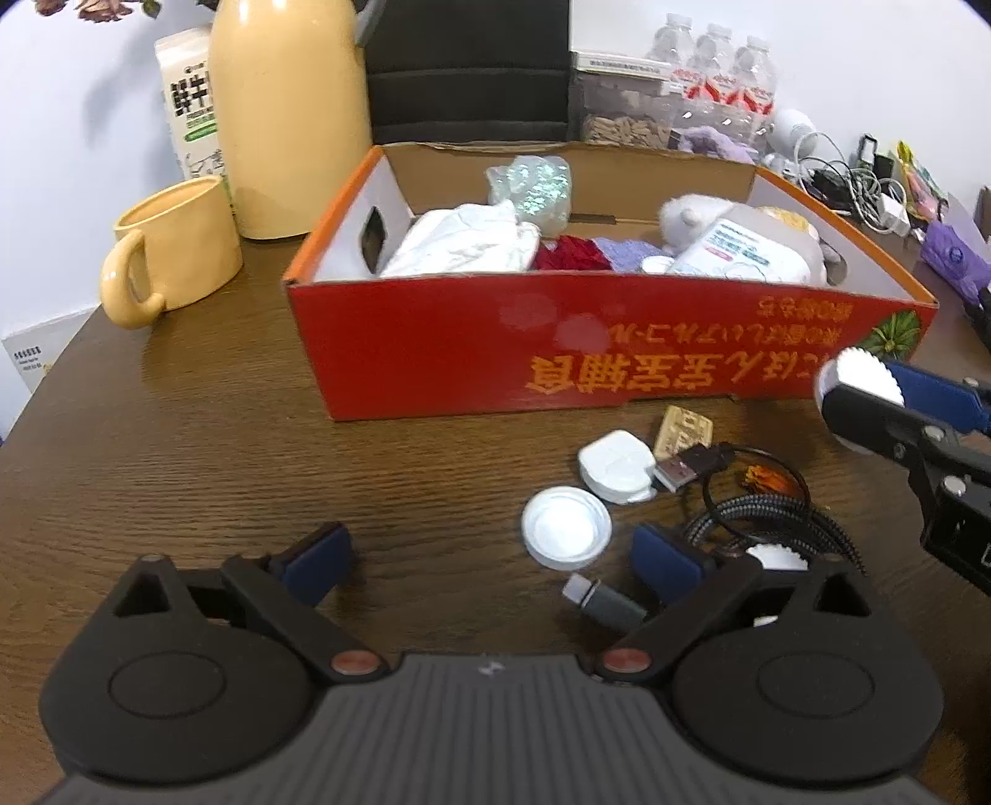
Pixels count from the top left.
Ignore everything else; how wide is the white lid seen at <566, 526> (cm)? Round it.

About 3 centimetres.

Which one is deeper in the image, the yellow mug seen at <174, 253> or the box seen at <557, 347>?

The yellow mug.

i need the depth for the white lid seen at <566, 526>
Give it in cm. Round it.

About 15 centimetres.

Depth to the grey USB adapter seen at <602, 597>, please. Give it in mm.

About 130 millimetres.

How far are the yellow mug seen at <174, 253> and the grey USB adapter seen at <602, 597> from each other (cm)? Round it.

About 34 centimetres.

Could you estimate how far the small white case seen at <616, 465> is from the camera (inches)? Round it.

About 7 inches.

